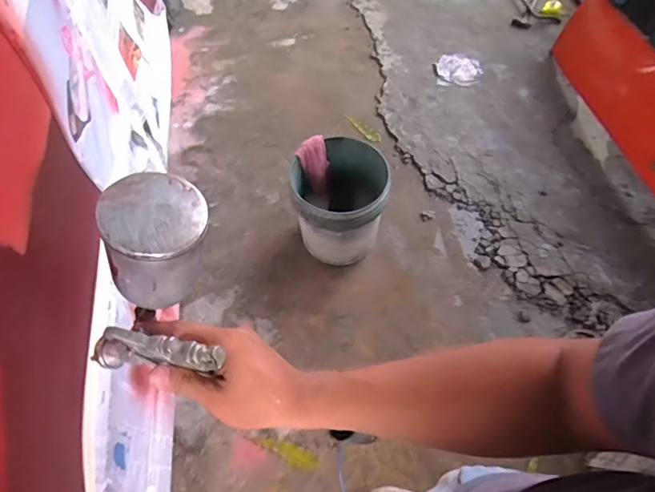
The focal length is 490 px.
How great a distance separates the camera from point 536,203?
6.205 ft

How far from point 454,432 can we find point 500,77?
2.286m

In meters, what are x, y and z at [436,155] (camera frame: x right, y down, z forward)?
(0.453, -0.373, 2.009)

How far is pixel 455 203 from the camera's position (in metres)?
1.876

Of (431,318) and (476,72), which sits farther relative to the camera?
(476,72)

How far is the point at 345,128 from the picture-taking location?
6.753 ft

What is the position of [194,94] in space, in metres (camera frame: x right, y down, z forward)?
(-0.614, -0.699, 2.235)

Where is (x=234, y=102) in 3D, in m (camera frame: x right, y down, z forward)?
(-0.436, -0.668, 2.266)

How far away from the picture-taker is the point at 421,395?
39.3 cm

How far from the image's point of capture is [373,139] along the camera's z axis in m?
2.071

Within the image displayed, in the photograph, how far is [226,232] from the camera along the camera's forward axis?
1739 millimetres

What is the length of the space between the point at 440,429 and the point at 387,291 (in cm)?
125.0

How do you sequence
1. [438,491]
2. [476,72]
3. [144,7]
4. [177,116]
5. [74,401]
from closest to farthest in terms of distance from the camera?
[438,491], [74,401], [144,7], [177,116], [476,72]

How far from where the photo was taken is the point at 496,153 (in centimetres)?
203.6

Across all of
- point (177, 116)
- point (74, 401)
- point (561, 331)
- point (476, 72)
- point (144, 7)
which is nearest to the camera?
point (74, 401)

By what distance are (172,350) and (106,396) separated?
53.5cm

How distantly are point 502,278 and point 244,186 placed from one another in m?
1.019

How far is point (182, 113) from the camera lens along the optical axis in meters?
2.134

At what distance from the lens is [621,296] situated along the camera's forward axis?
164.2cm

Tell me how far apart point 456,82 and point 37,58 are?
1.912 m

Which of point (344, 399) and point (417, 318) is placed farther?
point (417, 318)

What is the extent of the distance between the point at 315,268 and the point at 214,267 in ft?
1.185

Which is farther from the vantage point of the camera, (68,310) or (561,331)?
(561,331)
